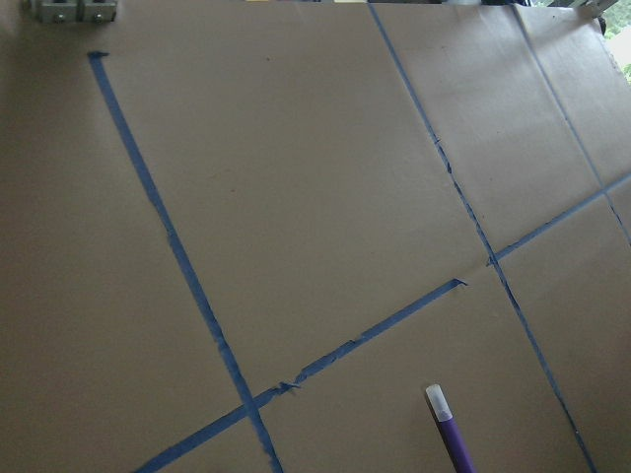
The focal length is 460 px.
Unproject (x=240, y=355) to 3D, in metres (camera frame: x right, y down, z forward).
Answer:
(-0.066, 0.101, 0.397)

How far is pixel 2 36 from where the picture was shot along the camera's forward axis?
37.4 cm

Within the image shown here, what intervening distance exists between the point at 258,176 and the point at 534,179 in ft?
1.629

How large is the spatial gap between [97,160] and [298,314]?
0.224m

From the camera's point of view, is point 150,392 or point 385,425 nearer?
point 150,392

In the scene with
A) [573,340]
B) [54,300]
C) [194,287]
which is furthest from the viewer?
[573,340]

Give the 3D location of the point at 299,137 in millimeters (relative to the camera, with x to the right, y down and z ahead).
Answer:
(-19, -113, 508)

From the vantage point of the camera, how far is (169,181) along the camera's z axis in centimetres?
41.2

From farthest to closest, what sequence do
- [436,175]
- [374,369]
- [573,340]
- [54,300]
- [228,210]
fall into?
[573,340], [436,175], [374,369], [228,210], [54,300]

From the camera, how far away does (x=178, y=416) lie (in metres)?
0.357

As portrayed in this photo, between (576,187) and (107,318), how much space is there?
78.1 cm

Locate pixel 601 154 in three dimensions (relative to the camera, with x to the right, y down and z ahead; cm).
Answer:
(56.5, -16.8, 90.4)

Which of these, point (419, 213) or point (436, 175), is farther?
point (436, 175)

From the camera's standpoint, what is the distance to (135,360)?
35.3 centimetres

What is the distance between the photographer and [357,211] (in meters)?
0.520

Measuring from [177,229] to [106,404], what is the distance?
150 mm

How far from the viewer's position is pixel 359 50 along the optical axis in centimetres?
60.9

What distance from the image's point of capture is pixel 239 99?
1.577ft

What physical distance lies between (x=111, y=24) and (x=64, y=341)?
0.293m

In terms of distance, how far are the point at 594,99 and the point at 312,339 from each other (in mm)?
886

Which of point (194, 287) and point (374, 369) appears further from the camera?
point (374, 369)

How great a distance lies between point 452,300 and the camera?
1.826ft

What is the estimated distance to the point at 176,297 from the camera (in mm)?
384
